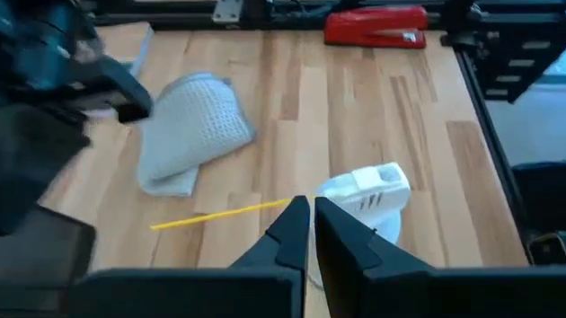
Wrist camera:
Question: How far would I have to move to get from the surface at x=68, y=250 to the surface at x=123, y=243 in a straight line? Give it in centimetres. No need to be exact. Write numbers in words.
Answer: fifteen centimetres

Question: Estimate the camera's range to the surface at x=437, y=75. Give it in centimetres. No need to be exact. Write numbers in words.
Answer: forty-eight centimetres

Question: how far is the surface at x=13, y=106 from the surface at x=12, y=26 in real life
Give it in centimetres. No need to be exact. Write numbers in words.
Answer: seven centimetres

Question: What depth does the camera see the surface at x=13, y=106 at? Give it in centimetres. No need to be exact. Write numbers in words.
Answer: eighteen centimetres

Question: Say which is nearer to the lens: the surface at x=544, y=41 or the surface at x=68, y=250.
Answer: the surface at x=68, y=250

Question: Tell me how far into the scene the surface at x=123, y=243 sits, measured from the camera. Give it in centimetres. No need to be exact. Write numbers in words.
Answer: thirty-six centimetres

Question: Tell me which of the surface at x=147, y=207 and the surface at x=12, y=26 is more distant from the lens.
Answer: the surface at x=147, y=207

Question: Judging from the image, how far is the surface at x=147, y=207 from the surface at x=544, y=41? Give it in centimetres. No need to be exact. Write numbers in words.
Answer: seventy-five centimetres

